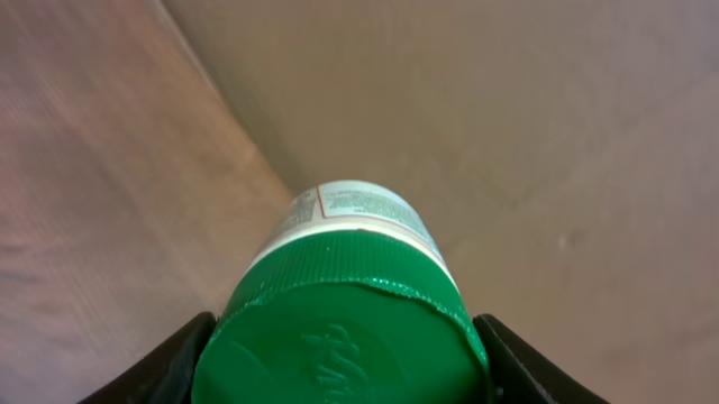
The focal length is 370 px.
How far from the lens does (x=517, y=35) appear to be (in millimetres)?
254

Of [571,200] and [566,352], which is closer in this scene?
[571,200]

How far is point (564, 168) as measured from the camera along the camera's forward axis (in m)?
0.261

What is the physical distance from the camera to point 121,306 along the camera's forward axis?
11.76 inches

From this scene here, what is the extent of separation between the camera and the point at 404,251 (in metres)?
0.087

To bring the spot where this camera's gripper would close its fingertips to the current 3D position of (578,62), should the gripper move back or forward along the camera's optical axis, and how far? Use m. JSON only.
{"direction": "forward", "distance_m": 0.141}

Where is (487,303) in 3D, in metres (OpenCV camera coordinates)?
(0.122, 0.097, 0.340)

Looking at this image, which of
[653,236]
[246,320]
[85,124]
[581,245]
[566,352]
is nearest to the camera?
[246,320]

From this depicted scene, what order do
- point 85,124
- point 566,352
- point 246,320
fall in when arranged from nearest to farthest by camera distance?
1. point 246,320
2. point 566,352
3. point 85,124

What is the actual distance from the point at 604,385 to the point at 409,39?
327mm

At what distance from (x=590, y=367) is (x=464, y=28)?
29.0cm

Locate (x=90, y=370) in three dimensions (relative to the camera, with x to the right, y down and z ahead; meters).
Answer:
(-0.196, 0.126, 0.266)

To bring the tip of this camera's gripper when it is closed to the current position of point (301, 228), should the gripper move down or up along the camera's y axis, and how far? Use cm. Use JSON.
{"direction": "up", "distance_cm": 2.8}

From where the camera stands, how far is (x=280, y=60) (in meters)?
0.422

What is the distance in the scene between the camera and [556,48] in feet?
0.790

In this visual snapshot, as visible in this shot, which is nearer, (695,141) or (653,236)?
(695,141)

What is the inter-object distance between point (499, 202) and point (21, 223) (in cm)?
39.4

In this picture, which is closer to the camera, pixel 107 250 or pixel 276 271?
pixel 276 271

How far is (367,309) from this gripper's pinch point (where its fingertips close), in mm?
26

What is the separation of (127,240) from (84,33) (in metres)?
0.292

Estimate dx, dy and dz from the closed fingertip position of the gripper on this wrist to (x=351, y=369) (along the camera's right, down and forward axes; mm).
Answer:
(-1, 0, -20)

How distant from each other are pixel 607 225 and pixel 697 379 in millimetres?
122

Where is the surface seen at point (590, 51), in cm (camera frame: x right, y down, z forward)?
(14.9, -9.5, 22.9)

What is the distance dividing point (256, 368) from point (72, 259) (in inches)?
12.32

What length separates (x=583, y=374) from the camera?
30.0cm

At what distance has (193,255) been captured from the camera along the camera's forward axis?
35.2cm

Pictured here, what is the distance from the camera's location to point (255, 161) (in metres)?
0.458
